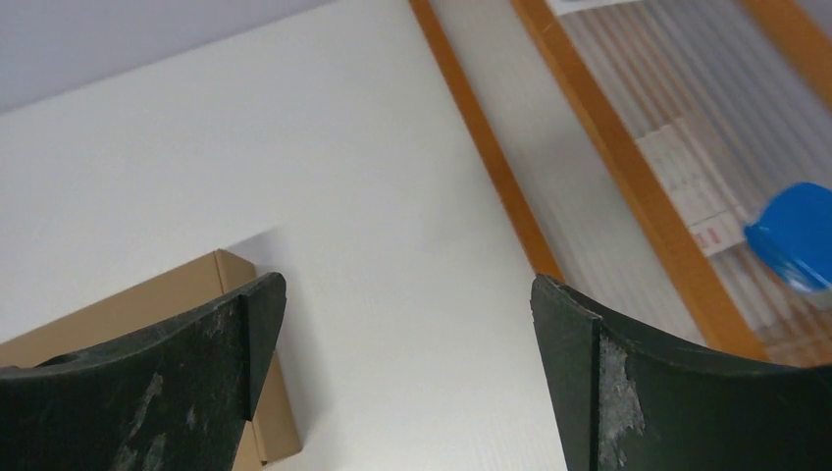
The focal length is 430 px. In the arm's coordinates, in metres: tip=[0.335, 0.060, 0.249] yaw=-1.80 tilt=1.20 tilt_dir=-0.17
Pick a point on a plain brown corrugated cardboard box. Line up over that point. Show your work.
Plain brown corrugated cardboard box: pixel (182, 288)
Spot straight below the gripper: (459, 342)
Gap right in the image ≈ -0.227 m
Gap up in the image ≈ 0.041 m
Image right, in the arm's axes = (cos(yaw), sin(yaw)) = (cos(-1.80), sin(-1.80)) = (-0.227, -0.974)
Image up, in the arm's axes = (-sin(yaw), cos(yaw)) = (0.974, -0.227)
Move = gap right × image right + gap up × image up = -0.227 × (-0.227, -0.974) + 0.041 × (0.974, -0.227) = (0.091, 0.212) m
Goal = tip + move = (0.335, 0.060) + (0.091, 0.212) = (0.426, 0.272) m
Length of the move = √(0.091² + 0.212²) = 0.231 m
Lined up already (within 0.02 m)? 0.231 ≥ 0.02, so no
